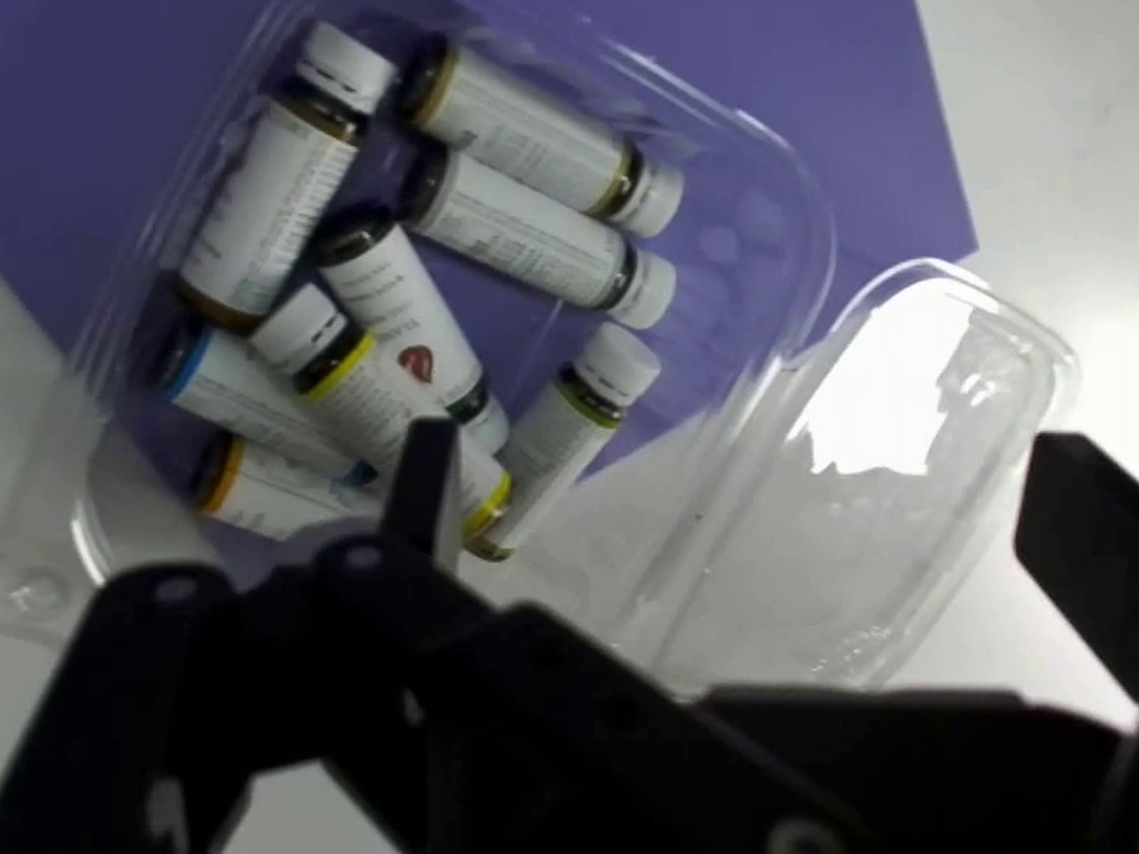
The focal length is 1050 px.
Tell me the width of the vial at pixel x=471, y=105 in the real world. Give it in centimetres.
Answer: 2.3cm.
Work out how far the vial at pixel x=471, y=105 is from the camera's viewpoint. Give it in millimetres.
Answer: 258mm.
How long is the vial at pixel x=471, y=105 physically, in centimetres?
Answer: 8.2cm.
